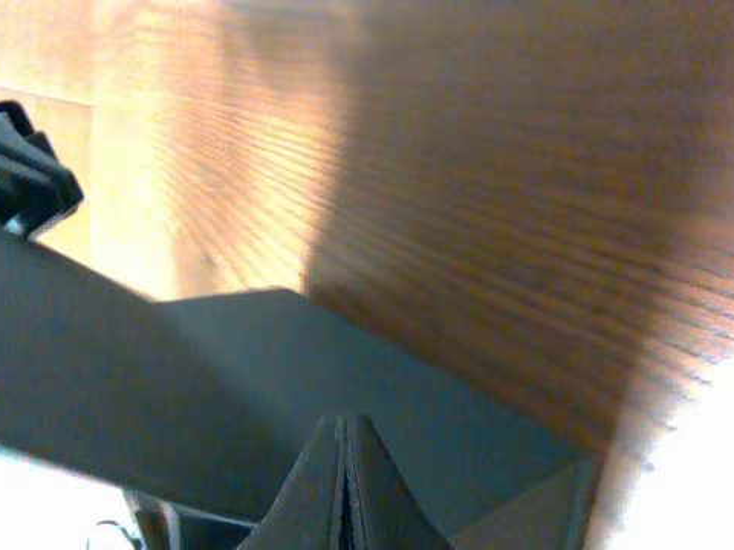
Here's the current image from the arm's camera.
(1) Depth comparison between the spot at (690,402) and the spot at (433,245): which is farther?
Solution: The spot at (433,245) is the more distant one.
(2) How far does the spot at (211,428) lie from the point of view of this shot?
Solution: The spot at (211,428) sits about 5.9 inches away.
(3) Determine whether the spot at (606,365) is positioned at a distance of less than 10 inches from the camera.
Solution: yes
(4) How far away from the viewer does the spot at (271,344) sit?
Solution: About 9.0 inches from the camera.
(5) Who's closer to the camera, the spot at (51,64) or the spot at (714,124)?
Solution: The nearer one is the spot at (714,124).
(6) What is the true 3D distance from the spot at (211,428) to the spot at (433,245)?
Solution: Somewhere around 5.0 inches.
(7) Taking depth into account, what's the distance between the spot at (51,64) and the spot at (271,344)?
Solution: Roughly 33.9 inches.
